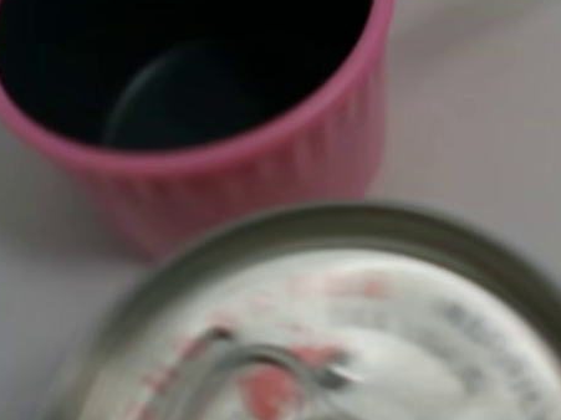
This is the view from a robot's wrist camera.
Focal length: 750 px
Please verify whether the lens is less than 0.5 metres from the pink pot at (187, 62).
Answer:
Yes.
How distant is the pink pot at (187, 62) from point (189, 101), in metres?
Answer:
0.014 metres.
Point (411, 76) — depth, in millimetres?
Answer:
237 millimetres.
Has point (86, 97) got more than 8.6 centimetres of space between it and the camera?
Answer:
Yes.
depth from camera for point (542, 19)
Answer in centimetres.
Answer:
24.1 centimetres.
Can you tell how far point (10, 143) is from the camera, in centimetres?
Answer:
24.5 centimetres.
